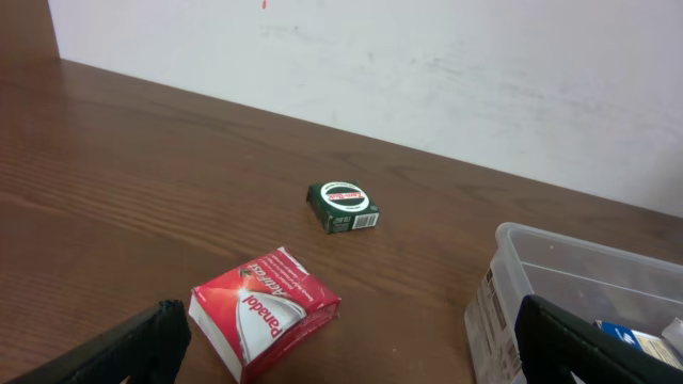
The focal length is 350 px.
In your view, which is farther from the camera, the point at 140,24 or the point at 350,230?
the point at 140,24

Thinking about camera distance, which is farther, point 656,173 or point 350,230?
point 656,173

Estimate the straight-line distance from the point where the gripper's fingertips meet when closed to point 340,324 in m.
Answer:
0.20

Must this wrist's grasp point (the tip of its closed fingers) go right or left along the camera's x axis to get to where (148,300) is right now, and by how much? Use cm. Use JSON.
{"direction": "left", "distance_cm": 14.9}

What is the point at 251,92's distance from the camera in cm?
60.1

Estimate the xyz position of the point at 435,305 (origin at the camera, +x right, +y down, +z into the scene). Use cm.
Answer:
(8.7, 10.6, 32.5)

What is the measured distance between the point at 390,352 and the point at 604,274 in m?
0.20

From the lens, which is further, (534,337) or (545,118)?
(545,118)

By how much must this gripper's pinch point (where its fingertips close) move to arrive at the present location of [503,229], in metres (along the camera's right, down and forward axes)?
(0.127, -0.004, 0.179)

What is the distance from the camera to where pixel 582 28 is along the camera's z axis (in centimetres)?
49.1

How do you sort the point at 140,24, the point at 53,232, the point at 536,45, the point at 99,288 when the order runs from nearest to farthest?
the point at 99,288, the point at 53,232, the point at 536,45, the point at 140,24

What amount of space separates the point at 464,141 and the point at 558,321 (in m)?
0.57

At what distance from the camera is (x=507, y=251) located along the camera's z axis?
248mm

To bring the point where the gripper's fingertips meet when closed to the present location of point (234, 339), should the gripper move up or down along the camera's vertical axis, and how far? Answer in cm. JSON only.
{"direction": "down", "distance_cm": 6.0}

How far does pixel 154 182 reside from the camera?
15.13 inches

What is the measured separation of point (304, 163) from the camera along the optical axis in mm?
491

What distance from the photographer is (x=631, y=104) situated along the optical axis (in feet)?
1.76

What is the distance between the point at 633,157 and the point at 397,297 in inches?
21.12

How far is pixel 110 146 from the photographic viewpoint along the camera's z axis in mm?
423

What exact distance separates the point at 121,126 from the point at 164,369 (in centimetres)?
48.3

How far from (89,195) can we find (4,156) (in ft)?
0.39

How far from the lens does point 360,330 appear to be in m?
0.28

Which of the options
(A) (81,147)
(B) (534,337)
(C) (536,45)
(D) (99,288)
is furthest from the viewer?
(C) (536,45)

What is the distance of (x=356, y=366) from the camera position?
0.26 m

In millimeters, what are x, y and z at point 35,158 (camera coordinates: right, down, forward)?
(-337, -38, 375)

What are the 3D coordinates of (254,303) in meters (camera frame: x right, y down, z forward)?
(-0.062, 0.077, 0.241)

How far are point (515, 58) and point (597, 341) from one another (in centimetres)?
55.4
